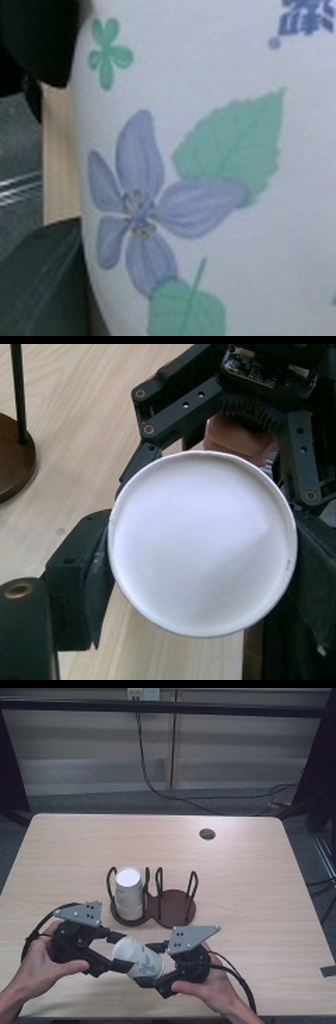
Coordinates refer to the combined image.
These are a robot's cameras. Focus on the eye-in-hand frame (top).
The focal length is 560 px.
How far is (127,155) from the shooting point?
0.062 meters

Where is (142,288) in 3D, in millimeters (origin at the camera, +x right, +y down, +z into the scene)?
(-3, 14, 62)

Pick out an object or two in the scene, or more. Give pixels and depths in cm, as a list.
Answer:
- white paper cup (283, 208): 5.6 cm

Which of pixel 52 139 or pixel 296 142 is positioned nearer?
pixel 296 142

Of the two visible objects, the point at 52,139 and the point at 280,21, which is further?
the point at 52,139

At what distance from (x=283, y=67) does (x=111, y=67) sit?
0.062 feet

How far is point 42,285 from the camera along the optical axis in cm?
7.0

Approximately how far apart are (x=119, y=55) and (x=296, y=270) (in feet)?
0.097

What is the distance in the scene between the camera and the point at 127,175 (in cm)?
6.2

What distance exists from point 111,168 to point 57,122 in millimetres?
255

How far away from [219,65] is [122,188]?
0.017 metres

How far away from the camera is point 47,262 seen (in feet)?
0.249

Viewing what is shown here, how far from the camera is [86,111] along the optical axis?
0.221 ft

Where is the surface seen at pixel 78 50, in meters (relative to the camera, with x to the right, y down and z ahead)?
(-0.010, -0.014, 0.067)

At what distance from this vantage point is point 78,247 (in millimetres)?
80

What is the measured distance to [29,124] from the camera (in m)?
1.601

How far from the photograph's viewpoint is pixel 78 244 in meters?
0.080
